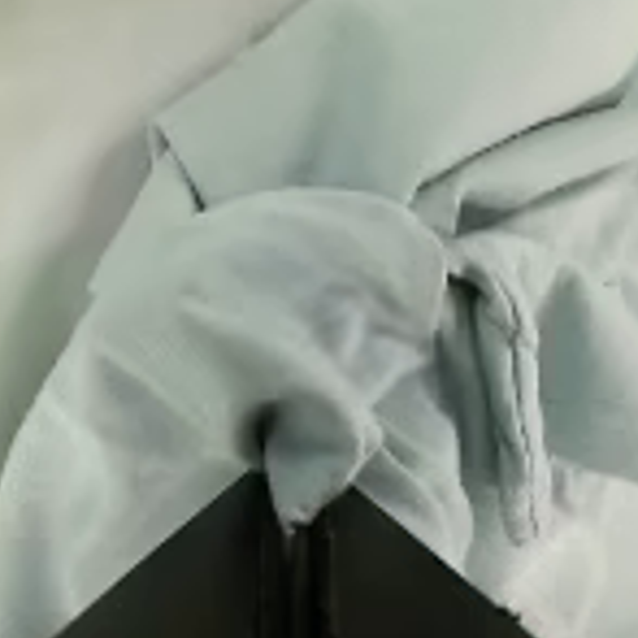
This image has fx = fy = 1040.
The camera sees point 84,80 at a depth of 7.2 in.
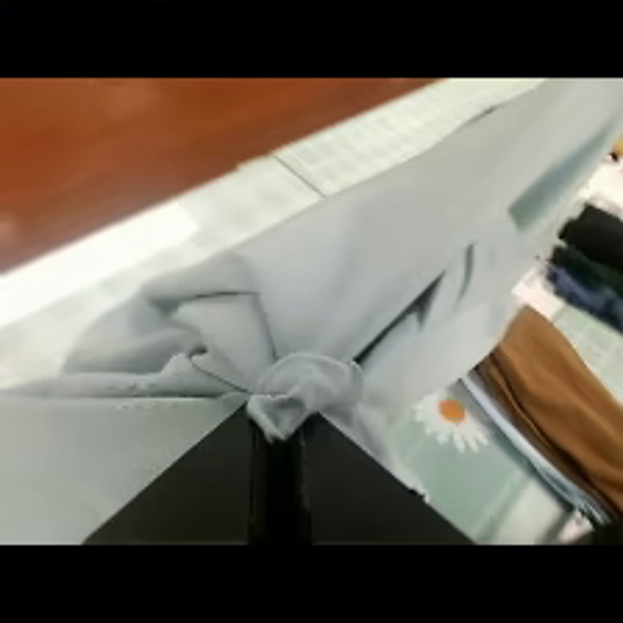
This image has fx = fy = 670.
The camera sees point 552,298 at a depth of 41.1 in.
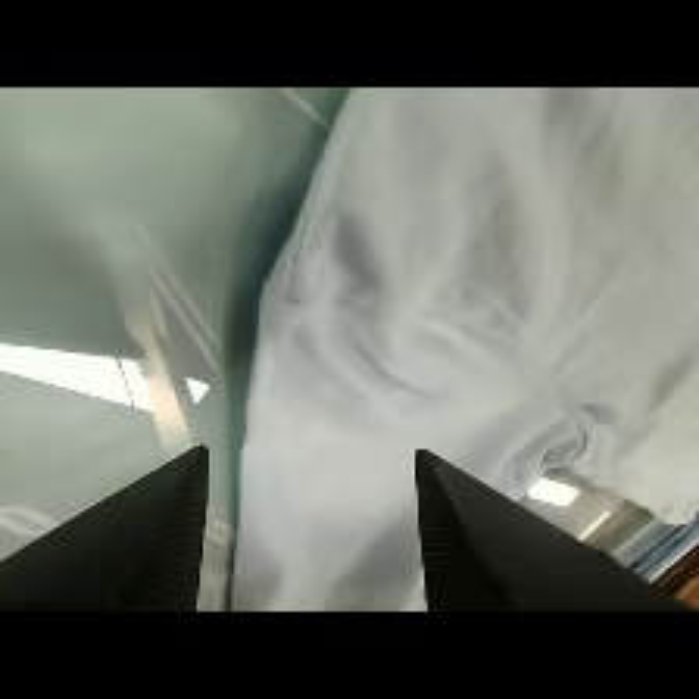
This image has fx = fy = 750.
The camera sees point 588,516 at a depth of 20.1 in.
